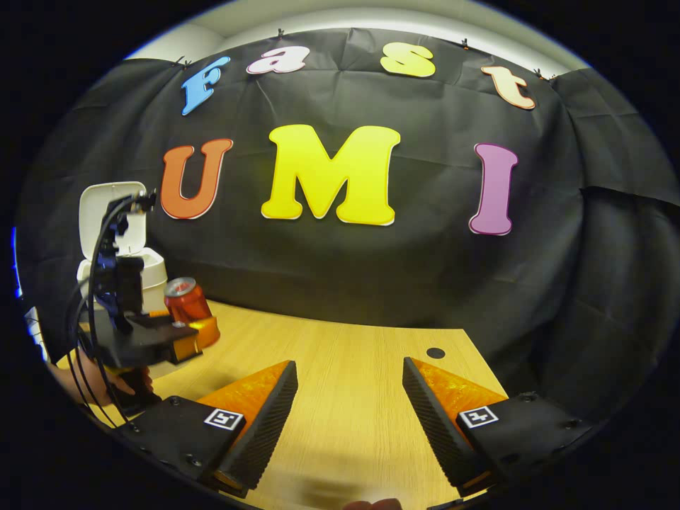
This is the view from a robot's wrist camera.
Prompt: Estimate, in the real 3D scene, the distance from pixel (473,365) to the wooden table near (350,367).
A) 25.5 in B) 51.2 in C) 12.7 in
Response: C) 12.7 in

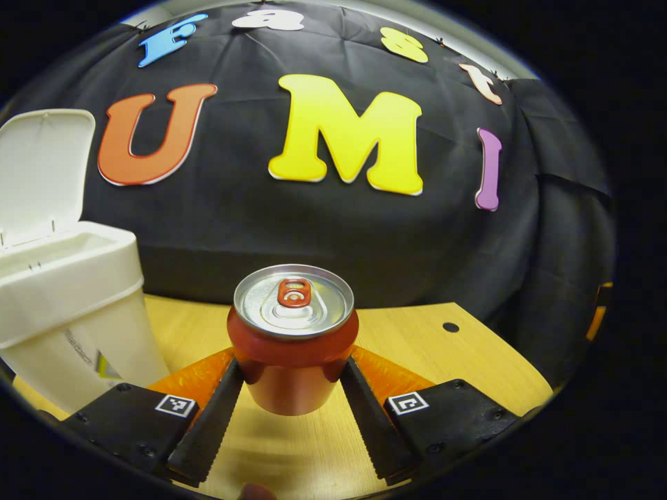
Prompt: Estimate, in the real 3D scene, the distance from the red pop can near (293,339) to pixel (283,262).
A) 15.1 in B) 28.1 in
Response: A) 15.1 in

